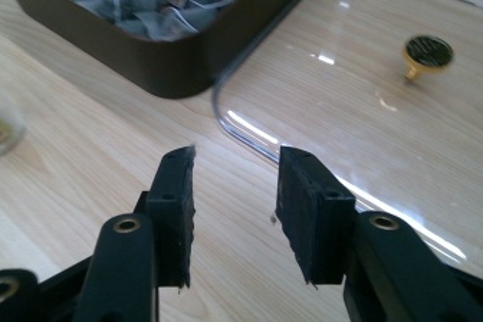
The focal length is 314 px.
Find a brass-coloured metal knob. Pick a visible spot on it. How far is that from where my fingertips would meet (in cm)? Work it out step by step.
Where the fingertips would meet: at (233, 167), depth ≈ 11.2 cm
Brass-coloured metal knob: at (427, 53), depth ≈ 23.0 cm
Forward = object depth - fingertip depth = 23.0 - 11.2 = 11.8 cm
Right of the fingertips ≈ 15.3 cm
Down from the fingertips ≈ -7.7 cm
Straight-line distance = √(forward² + right² + down²) = √(11.8² + 15.3² + (-7.7)²) = 20.8 cm
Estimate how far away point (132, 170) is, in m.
0.229
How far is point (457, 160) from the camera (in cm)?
21.7
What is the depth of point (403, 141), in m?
0.226
